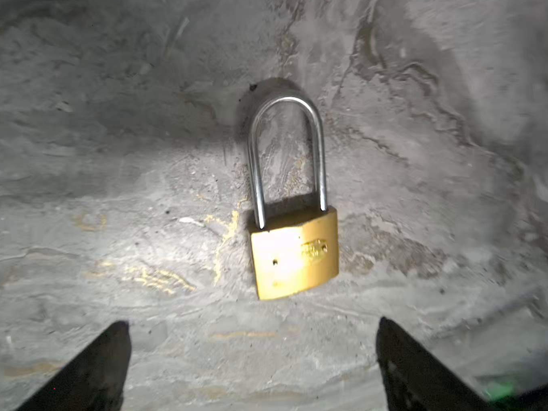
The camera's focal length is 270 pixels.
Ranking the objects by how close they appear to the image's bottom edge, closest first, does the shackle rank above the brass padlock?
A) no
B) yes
A

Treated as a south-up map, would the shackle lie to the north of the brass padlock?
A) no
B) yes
A

